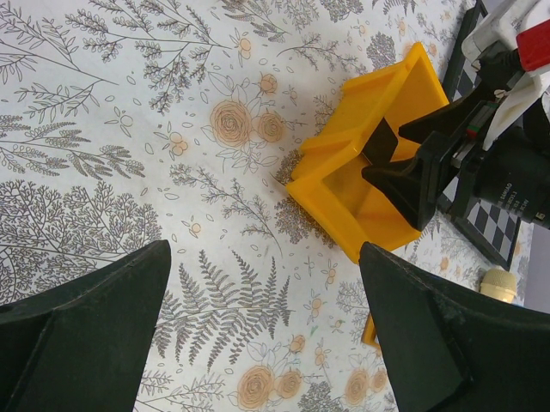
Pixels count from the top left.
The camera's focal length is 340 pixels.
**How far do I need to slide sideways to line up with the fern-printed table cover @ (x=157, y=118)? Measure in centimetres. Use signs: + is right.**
-8.1

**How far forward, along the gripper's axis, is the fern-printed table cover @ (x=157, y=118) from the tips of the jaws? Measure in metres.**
0.130

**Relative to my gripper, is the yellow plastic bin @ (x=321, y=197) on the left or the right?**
right

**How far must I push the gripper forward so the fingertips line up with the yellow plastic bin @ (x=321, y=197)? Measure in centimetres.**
11.2

